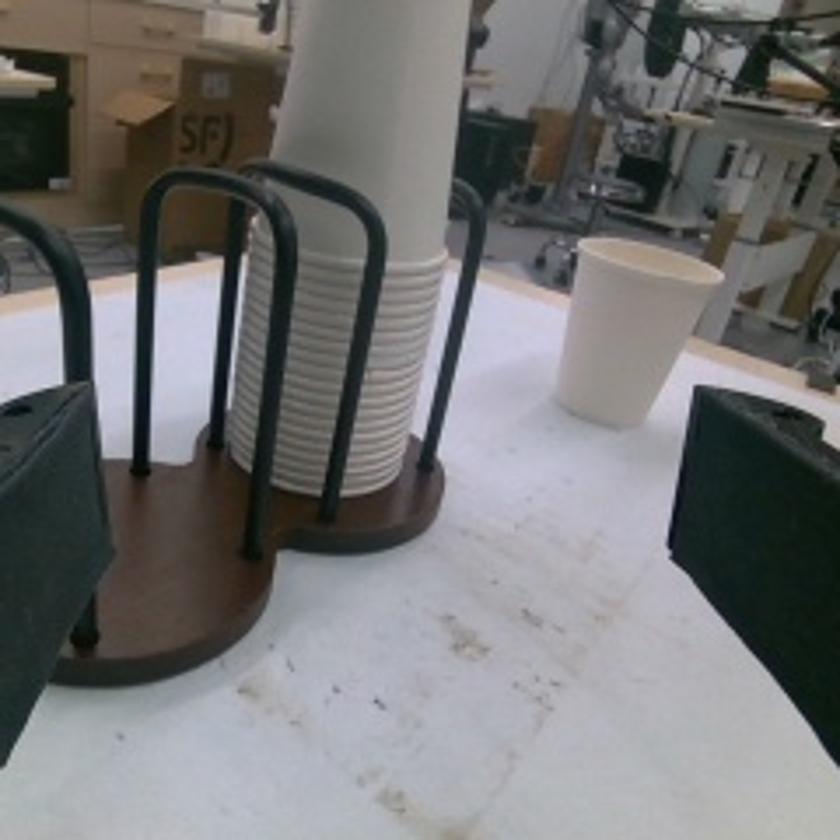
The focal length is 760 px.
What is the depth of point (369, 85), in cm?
24.0
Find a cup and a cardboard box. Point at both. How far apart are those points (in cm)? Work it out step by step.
Cup: at (645, 288), depth ~ 38.5 cm
Cardboard box: at (201, 131), depth ~ 261.4 cm
Offset in the image plane ~ 109.7 cm
Depth offset = 261.4 - 38.5 = 222.9 cm
Straight-line distance = sqrt(offset in the image plane**2 + depth offset**2) = sqrt(109.7**2 + 222.9**2) = 248.4 cm
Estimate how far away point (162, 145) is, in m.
2.612
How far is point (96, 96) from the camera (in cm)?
276.2
